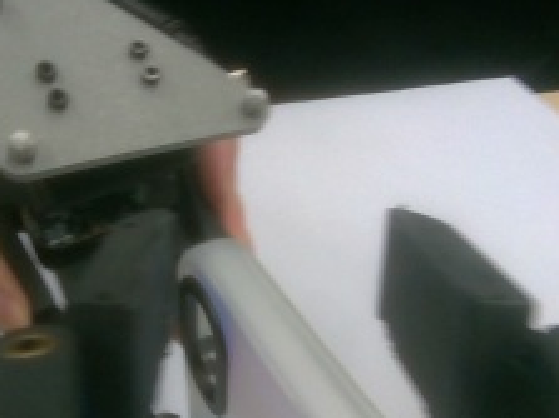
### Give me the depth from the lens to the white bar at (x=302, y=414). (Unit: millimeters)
~74 millimeters

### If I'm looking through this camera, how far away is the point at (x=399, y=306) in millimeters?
~91 millimeters

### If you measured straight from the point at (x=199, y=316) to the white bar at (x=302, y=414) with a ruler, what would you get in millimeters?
~31 millimeters

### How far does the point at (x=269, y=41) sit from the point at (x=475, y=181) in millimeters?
~649 millimeters

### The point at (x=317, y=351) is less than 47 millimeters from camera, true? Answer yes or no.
no

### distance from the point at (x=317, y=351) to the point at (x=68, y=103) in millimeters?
~75 millimeters

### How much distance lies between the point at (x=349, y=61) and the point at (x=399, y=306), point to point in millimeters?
~1078 millimeters

